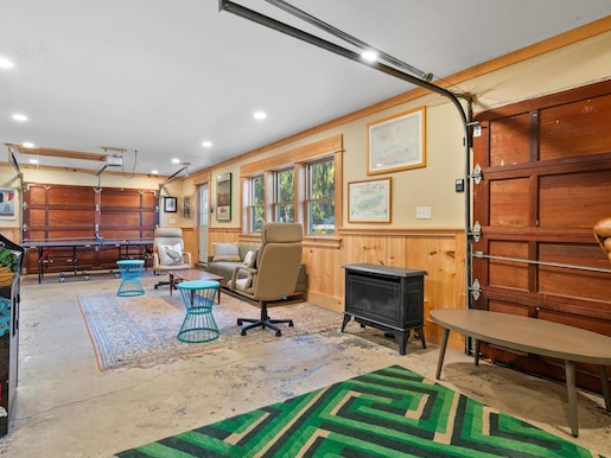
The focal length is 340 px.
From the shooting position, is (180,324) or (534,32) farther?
(180,324)

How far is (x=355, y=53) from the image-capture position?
2292mm

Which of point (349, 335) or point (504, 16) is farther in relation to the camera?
point (349, 335)

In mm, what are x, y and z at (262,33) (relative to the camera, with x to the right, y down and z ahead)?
(-323, -1443, 2482)

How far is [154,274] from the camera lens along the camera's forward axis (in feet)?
25.5

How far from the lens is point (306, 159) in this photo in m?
5.19

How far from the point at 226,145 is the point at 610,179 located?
5.14 metres

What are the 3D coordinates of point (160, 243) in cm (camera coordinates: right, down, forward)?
(-282, 29, 641)

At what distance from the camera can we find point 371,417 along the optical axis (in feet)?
6.81

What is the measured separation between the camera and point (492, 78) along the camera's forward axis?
305 cm

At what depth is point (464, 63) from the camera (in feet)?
10.0

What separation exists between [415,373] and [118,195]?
872 centimetres

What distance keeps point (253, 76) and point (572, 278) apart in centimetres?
309

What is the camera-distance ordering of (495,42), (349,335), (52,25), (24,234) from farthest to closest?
(24,234)
(349,335)
(495,42)
(52,25)

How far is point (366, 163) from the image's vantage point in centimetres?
420

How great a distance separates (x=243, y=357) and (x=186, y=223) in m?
7.38

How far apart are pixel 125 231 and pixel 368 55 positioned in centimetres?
857

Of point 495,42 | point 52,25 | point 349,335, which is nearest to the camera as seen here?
point 52,25

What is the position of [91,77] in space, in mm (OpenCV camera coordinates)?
(-2060, -1456, 3118)

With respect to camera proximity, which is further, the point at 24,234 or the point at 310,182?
the point at 24,234

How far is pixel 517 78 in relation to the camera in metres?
2.89

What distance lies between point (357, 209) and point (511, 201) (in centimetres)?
174

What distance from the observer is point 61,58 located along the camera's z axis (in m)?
2.72
